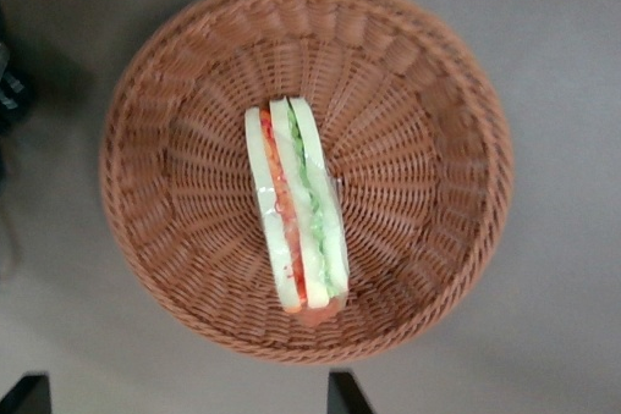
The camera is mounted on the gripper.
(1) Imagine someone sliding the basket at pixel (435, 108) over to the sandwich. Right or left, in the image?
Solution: left
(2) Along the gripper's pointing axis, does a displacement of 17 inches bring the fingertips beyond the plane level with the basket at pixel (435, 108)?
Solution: yes
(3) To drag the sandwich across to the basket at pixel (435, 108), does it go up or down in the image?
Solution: up
